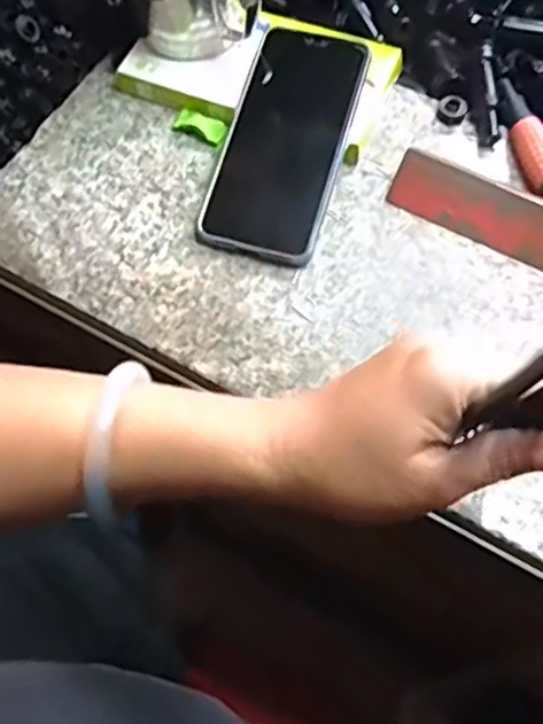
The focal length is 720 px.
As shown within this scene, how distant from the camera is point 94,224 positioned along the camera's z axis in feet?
1.505

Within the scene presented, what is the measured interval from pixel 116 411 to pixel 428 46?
0.373 m

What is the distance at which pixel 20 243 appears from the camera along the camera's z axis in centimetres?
45.3

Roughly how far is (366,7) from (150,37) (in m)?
0.162

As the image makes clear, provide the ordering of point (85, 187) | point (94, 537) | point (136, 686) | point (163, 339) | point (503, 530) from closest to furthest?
point (136, 686)
point (503, 530)
point (163, 339)
point (85, 187)
point (94, 537)

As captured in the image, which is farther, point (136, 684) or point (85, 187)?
point (85, 187)

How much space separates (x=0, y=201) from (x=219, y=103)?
0.525ft

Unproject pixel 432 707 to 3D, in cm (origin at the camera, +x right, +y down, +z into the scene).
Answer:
(20.8, 44.6, 96.8)

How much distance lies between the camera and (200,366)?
16.41 inches

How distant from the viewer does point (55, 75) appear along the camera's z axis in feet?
1.671

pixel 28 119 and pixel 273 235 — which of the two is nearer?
pixel 273 235

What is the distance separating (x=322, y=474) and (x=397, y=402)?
4.0 cm

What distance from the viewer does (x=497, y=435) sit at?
274 millimetres

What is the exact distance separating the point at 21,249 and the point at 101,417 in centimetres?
20.9

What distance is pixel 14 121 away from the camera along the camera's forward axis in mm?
495

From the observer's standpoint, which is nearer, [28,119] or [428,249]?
[428,249]

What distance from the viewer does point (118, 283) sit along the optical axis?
44.0 centimetres

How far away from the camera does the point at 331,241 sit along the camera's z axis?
1.481 feet

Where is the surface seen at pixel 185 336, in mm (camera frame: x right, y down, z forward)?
(-51, -15, 426)

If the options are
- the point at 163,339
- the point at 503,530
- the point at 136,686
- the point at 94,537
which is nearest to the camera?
the point at 136,686

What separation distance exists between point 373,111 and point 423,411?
0.995ft

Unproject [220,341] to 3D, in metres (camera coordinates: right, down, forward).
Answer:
(-0.030, -0.012, 0.424)

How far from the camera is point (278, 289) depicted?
0.438 meters
